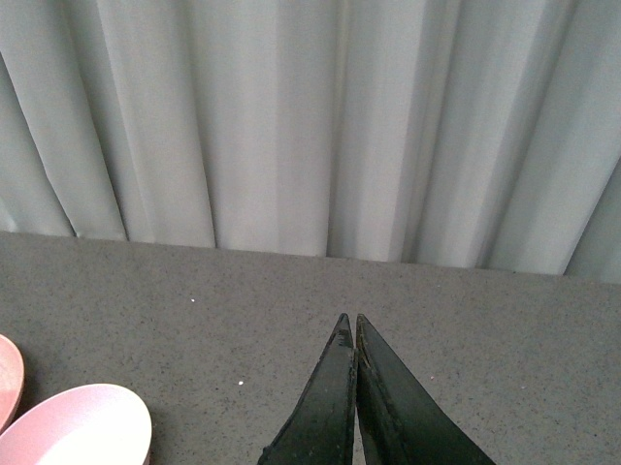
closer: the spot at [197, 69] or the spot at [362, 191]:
the spot at [197, 69]
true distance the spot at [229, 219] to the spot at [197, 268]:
8.9 cm
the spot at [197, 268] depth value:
56.0 cm
